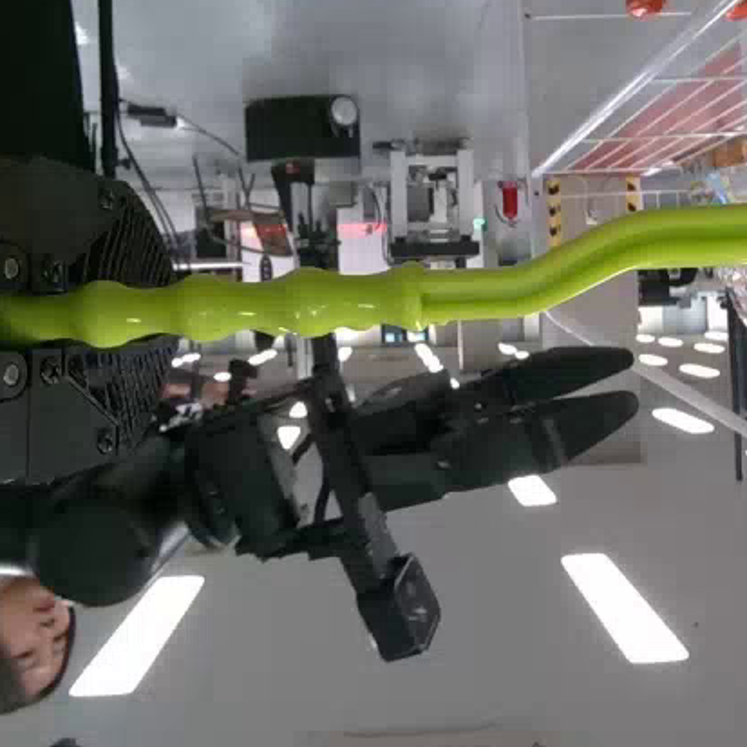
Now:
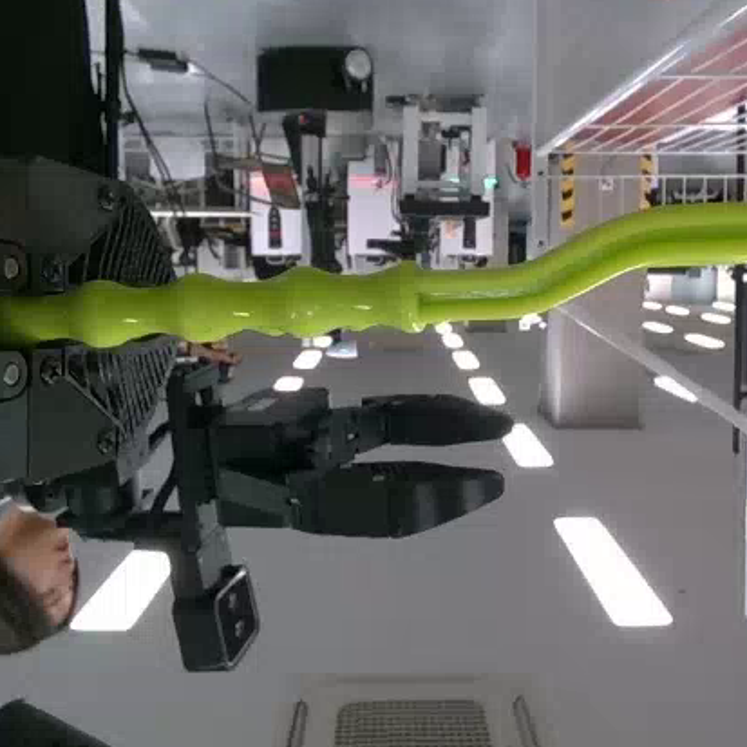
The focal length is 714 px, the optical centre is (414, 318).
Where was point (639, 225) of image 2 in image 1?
moved
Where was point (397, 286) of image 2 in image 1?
moved
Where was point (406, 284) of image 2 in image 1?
moved
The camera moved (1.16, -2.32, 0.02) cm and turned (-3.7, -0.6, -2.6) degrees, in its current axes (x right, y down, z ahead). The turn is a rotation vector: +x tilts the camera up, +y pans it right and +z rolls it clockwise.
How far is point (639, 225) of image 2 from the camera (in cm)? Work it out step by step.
Same point in image 1: it moved, so can't triangulate
Estimated depth ≈ 14.1 cm
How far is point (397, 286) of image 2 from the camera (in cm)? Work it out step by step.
Same point in image 1: it moved, so can't triangulate
Estimated depth ≈ 14.6 cm
